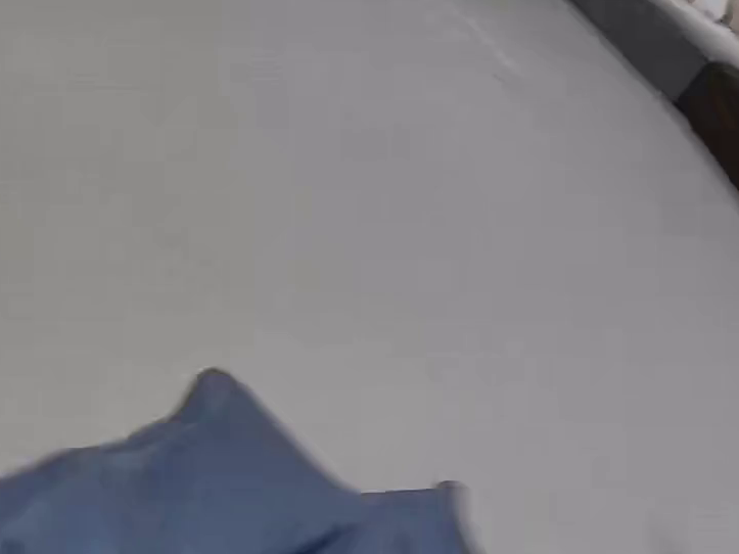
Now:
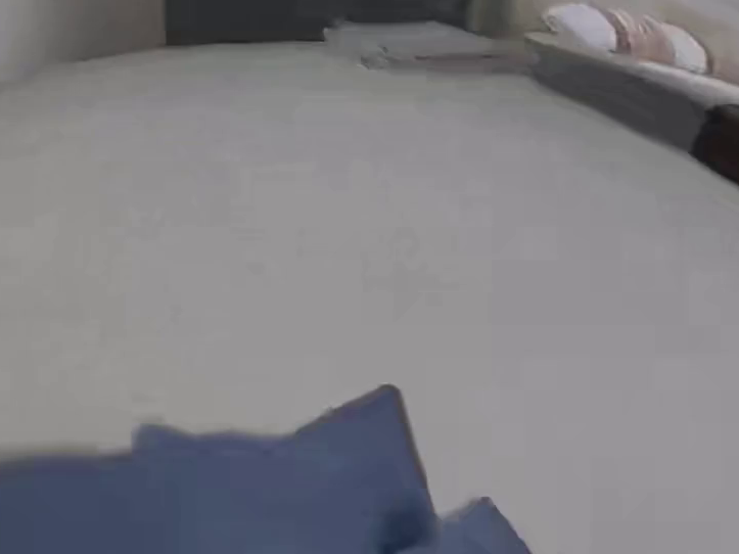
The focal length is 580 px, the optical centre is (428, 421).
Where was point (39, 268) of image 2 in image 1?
[25, 117]
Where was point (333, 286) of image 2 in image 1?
[327, 207]
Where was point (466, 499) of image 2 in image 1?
[420, 467]
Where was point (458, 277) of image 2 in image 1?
[444, 222]
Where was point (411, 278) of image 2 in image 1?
[401, 214]
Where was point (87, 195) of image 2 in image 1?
[82, 29]
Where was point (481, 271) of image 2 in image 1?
[466, 220]
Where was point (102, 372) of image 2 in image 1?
[93, 267]
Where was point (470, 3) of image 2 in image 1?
out of view
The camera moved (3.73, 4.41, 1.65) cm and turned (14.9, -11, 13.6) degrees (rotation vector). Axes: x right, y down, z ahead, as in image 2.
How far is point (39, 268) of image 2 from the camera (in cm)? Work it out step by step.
Match in image 1: (25, 117)
Lens distortion: too large to triangulate
Depth ≈ 27.0 cm
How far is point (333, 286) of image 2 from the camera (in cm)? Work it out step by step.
Match in image 1: (327, 207)
Lens distortion: too large to triangulate
Depth ≈ 28.7 cm
